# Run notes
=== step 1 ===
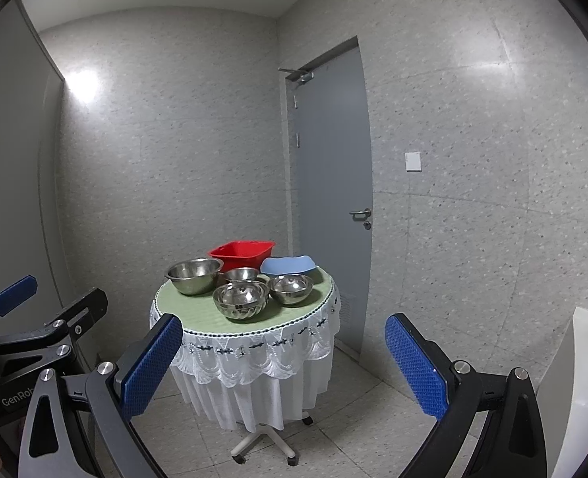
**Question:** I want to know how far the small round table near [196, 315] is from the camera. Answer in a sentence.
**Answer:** From where the picture was taken, the small round table near [196, 315] is about 0.67 m away.

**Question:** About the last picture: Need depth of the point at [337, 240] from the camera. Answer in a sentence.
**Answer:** The estimated depth of the point at [337, 240] from the camera is 1.96 m.

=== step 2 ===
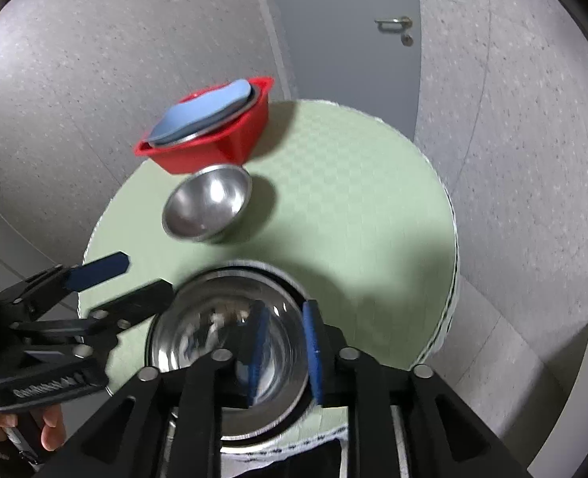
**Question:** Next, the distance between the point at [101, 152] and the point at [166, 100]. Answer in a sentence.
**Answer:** The point at [101, 152] and the point at [166, 100] are 0.43 m apart.

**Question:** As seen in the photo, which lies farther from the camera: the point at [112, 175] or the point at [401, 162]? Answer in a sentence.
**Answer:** Between the point at [112, 175] and the point at [401, 162], the one lying at greater depth is the point at [112, 175].

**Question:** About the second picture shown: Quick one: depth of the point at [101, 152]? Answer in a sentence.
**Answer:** The point at [101, 152] is at a depth of 0.92 m.

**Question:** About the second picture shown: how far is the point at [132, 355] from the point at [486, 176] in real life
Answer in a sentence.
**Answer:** In the real scene, the point at [486, 176] and the point at [132, 355] are separated by 1.04 m, point to point.

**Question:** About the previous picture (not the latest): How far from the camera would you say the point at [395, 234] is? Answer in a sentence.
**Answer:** Seen from the camera, the point at [395, 234] lies at a depth of 1.40 m.

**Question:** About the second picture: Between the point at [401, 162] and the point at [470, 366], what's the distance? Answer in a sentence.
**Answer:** The point at [401, 162] and the point at [470, 366] sit about 1.09 m from each other.

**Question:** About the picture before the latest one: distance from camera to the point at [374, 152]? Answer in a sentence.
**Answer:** Measured from the camera, the point at [374, 152] is 1.44 m away.

